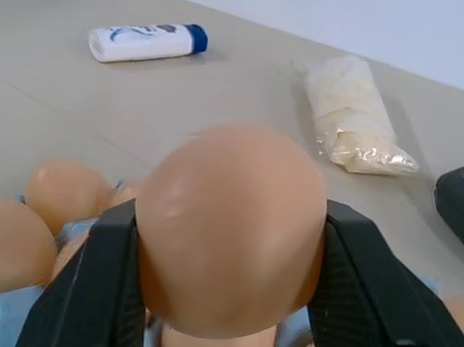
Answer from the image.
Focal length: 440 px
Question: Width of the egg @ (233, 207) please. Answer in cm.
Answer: 3.3 centimetres

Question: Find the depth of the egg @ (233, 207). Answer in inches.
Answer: 2.9 inches

